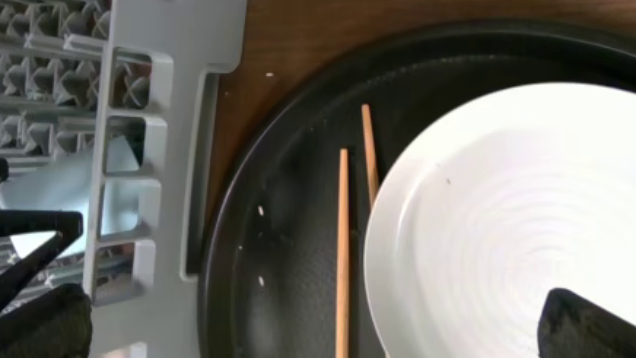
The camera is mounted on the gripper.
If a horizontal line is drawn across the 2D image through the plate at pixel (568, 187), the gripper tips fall below it.
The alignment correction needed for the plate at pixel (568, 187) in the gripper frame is 12.3 centimetres to the right and 4.6 centimetres down.
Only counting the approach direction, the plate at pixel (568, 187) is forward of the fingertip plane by 12.6 centimetres.
